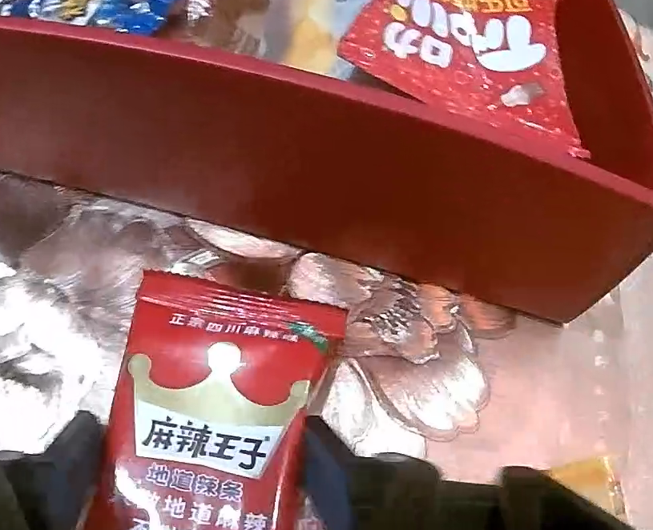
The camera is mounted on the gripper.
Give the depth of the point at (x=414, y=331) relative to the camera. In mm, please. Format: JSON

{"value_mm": 190}

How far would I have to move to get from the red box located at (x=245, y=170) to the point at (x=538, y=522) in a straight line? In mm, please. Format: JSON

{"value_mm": 124}

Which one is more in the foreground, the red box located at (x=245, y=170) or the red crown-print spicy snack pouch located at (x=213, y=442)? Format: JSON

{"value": "red crown-print spicy snack pouch"}

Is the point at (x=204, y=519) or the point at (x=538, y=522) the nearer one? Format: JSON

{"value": "point at (x=538, y=522)"}

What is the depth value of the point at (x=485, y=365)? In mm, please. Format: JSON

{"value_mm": 189}

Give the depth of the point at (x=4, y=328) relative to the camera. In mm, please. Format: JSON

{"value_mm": 159}

